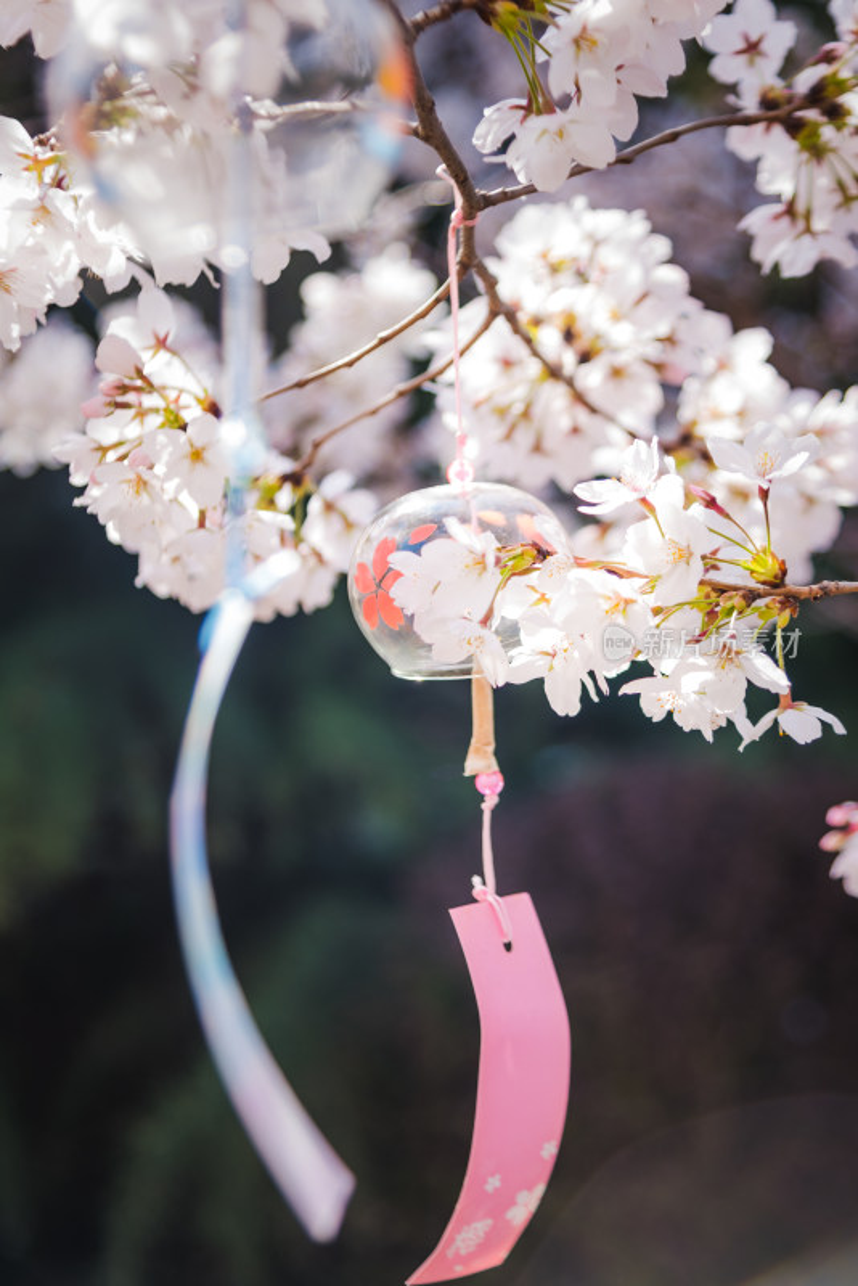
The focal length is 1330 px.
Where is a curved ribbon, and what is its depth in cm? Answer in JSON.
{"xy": [214, 966], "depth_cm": 33.9}
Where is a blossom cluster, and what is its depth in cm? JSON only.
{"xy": [612, 598], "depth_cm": 41.8}
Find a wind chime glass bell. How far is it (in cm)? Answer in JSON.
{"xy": [415, 537], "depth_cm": 46.4}
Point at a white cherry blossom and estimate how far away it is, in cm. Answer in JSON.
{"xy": [670, 544], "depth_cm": 41.0}
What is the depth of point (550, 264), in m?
0.663
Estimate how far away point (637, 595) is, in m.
0.418
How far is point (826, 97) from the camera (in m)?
0.556
